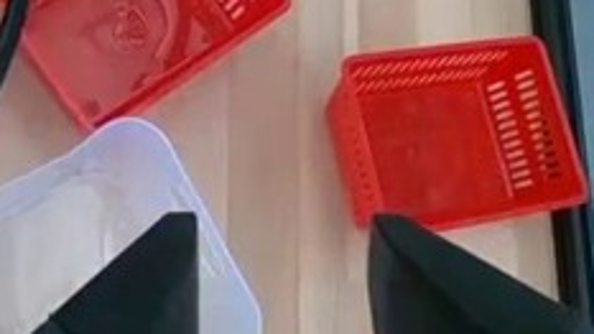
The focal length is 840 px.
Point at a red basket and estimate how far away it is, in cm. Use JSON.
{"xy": [455, 146], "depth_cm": 58.3}
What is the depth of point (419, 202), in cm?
56.5
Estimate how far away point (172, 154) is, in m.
0.510
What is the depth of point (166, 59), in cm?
54.4
